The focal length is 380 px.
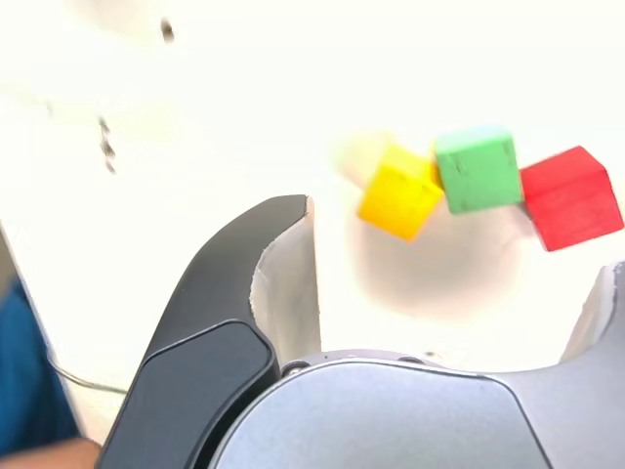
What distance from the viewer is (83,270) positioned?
0.411 m

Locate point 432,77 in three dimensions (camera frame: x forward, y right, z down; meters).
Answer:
(0.230, 0.074, -0.095)

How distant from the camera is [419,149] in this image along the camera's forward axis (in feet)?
0.833

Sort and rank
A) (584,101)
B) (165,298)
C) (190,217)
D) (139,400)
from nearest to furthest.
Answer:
1. (139,400)
2. (584,101)
3. (190,217)
4. (165,298)

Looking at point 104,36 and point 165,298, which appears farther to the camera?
point 165,298

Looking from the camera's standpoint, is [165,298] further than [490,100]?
Yes

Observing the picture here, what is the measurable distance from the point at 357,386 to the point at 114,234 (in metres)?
0.370

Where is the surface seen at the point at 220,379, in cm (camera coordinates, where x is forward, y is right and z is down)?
(6.5, -1.5, 2.5)

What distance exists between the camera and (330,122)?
26.0cm

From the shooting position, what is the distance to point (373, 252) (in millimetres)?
304

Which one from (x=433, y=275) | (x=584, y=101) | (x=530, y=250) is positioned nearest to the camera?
(x=584, y=101)

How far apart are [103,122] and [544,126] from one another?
1.053 ft

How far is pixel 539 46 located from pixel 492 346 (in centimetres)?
22.8

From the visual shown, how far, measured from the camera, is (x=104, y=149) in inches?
12.64

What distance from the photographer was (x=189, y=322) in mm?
76

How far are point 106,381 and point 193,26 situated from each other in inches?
18.85

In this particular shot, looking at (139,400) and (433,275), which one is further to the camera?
(433,275)

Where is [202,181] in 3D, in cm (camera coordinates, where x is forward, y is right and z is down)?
(31.2, -8.7, -4.4)

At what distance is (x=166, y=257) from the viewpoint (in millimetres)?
367

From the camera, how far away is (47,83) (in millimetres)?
303

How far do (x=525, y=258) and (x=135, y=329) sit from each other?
40.6 centimetres

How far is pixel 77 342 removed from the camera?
488 millimetres

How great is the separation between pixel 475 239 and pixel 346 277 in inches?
4.16
